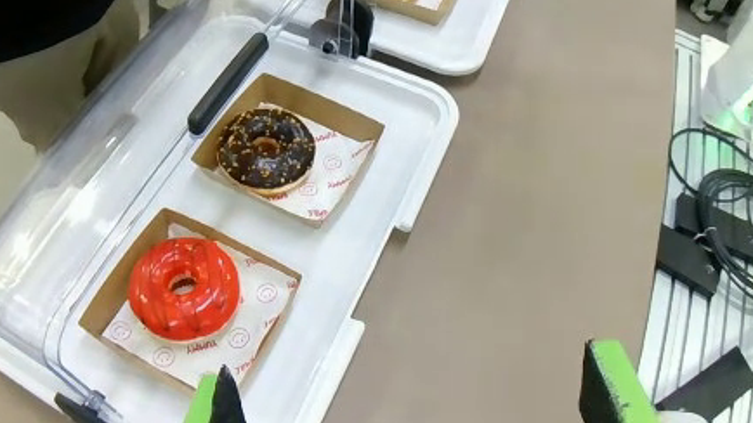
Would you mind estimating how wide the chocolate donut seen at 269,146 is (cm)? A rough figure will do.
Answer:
9 cm
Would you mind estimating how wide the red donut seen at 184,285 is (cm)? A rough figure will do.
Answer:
9 cm
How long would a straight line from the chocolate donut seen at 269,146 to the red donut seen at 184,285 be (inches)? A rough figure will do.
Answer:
6 in
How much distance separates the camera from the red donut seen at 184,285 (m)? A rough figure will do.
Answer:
0.51 m
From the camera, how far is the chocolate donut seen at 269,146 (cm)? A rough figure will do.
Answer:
59 cm
